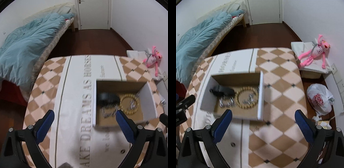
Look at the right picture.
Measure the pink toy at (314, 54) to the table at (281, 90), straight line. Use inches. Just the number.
25.2
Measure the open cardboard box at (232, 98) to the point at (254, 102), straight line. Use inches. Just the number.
3.1
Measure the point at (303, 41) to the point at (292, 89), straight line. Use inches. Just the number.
45.0
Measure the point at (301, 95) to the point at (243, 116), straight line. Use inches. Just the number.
7.6
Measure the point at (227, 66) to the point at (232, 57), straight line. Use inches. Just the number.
2.5
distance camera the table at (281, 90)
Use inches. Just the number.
9.8
